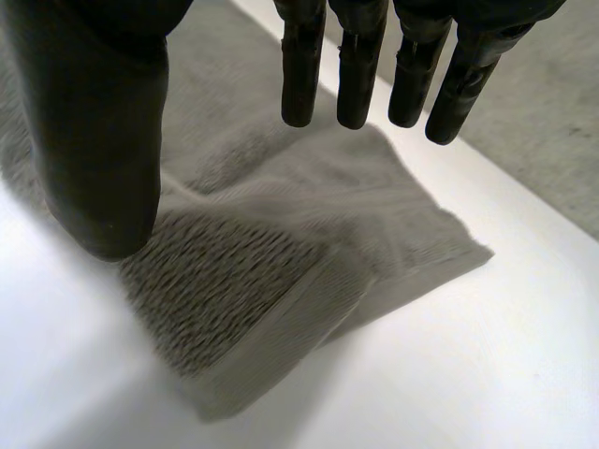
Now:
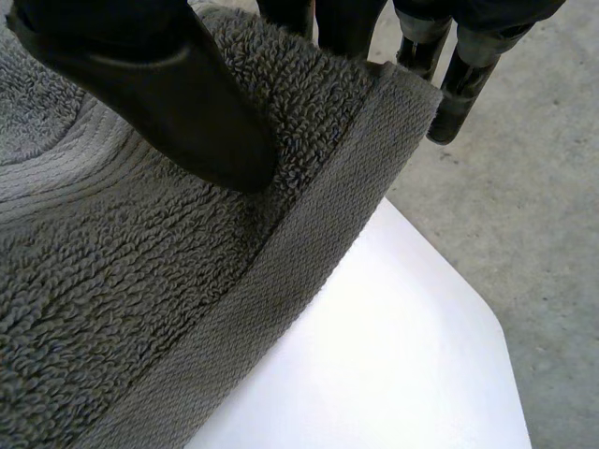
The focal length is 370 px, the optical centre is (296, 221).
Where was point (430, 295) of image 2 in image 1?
[571, 262]
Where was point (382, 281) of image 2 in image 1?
[523, 249]
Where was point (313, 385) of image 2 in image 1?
[487, 315]
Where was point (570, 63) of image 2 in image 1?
out of view
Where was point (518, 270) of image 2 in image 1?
out of view
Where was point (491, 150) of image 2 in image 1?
out of view
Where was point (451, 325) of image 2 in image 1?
[596, 287]
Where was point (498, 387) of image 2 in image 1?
out of view
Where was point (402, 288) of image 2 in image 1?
[543, 255]
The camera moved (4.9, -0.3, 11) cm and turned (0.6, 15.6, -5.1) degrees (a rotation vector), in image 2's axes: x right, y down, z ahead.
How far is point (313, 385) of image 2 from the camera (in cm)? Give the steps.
In image 1: (487, 315)
Lens distortion: small
Without the rotation = (487, 315) rotated by (-0.6, -15.6, 5.1) degrees = (365, 321)
Parallax in y = 321 - 385 = -64 px
Pixels from centre = 321 - 221 = 100 px
Depth = (focal length * move down - pixels from centre * move ahead) / parallax = (370 * (-0.3) - 100 * 11) / (-64) = (-111 - 1100) / (-64) = -1211 / (-64) = 18.9 cm
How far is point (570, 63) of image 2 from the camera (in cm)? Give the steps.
In image 1: out of view, so can't triangulate
Depth by eye: about 45.5 cm
